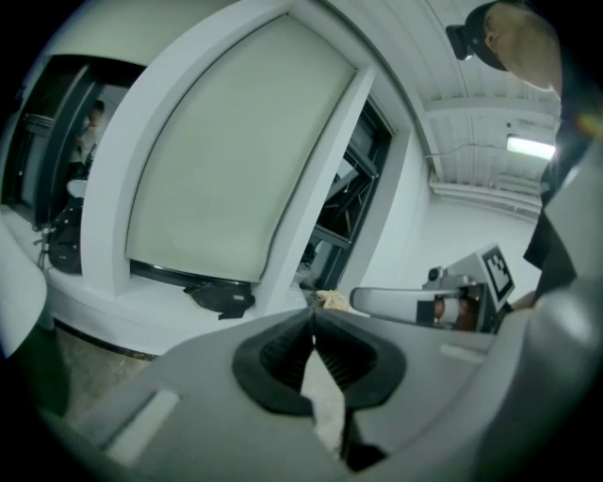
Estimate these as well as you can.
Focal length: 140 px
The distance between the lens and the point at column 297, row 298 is 103 centimetres.
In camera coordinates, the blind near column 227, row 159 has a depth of 54 centimetres.
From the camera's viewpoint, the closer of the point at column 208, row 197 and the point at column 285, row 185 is the point at column 208, row 197.
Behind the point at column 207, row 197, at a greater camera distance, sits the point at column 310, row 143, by 19 centimetres.
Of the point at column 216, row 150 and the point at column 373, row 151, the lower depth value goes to the point at column 216, row 150.
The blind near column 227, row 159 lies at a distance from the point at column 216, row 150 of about 7 centimetres.
